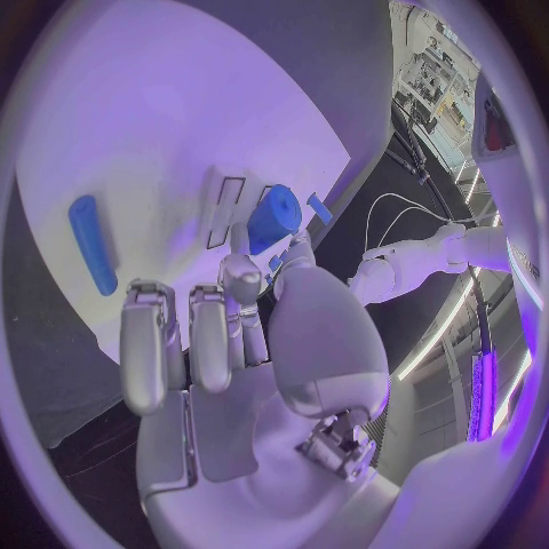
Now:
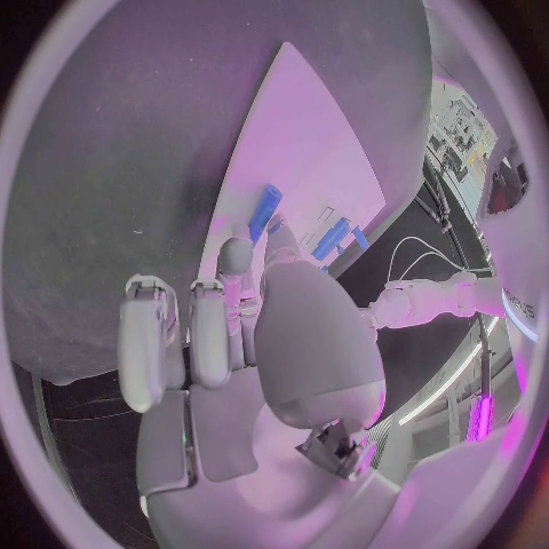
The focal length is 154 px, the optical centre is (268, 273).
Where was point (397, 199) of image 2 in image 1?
[365, 156]
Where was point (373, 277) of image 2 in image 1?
[349, 246]
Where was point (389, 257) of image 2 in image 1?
[364, 221]
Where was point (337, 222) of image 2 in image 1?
[265, 201]
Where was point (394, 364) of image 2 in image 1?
[384, 328]
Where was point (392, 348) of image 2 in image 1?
[381, 313]
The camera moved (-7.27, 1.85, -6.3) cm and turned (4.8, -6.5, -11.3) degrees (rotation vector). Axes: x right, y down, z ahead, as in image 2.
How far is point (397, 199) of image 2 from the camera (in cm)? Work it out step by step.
In image 1: (365, 156)
Lens distortion: too large to triangulate
Depth ≈ 34.5 cm
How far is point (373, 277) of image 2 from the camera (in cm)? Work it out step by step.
In image 1: (349, 246)
Lens distortion: too large to triangulate
Depth ≈ 68.2 cm
